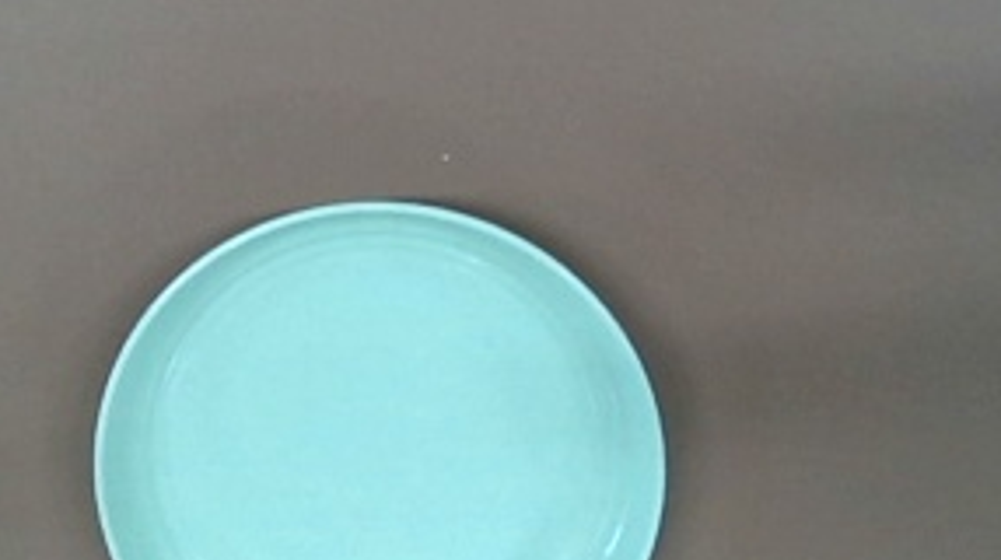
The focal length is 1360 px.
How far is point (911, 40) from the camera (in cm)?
45.3
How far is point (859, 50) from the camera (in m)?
0.455
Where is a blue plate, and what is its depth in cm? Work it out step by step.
Pixel: (383, 474)
Endpoints: (96, 467), (663, 467)
Apparent span = 663 - 96 = 567 px
Actual span ≈ 20.2 cm
Distance = focal length × actual span / apparent span = 1360 × 20.2 / 567 = 48.5 cm
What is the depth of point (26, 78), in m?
0.466
